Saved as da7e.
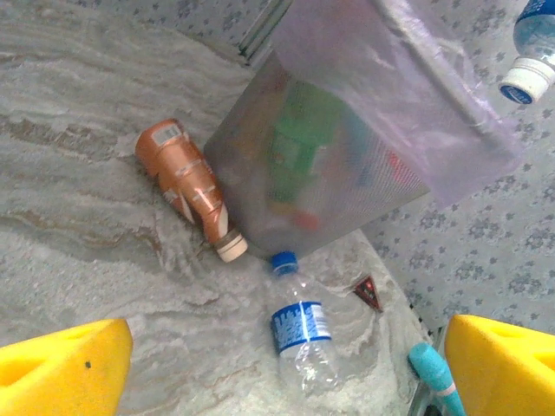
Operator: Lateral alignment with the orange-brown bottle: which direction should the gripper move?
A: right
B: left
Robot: B: left
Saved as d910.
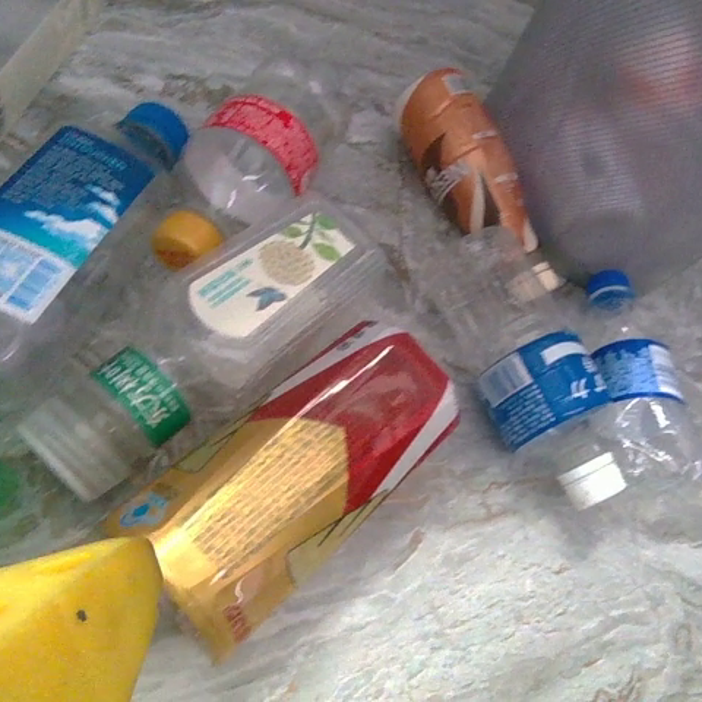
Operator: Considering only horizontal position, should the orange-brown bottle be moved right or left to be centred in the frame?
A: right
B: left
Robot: B: left
